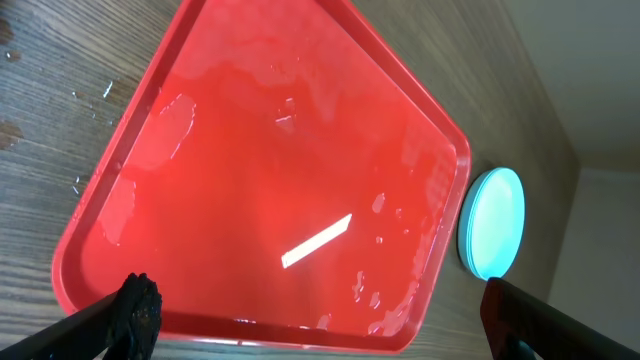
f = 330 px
Input: Fingertips to the large red rectangular plastic tray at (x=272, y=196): how far?
(A) 0.34 meters
(B) 0.18 meters
(C) 0.10 meters
(D) 0.05 meters
Output: B
